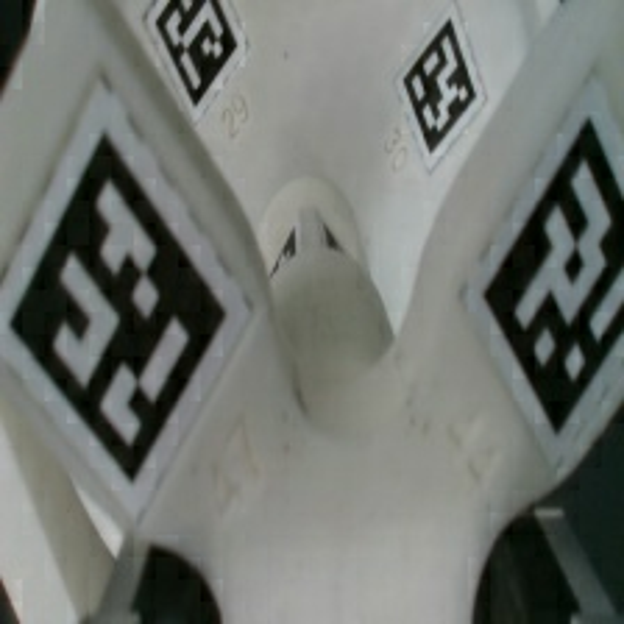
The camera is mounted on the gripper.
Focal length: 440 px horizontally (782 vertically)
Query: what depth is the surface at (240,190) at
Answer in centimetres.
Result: 16.6 cm
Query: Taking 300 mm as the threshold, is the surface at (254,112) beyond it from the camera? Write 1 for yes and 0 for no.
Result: 0
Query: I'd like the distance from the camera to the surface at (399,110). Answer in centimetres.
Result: 16.4 cm
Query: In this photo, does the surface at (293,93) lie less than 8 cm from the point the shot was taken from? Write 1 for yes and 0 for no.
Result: 0
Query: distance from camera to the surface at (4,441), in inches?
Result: 6.0 in
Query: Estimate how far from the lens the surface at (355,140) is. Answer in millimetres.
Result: 166 mm
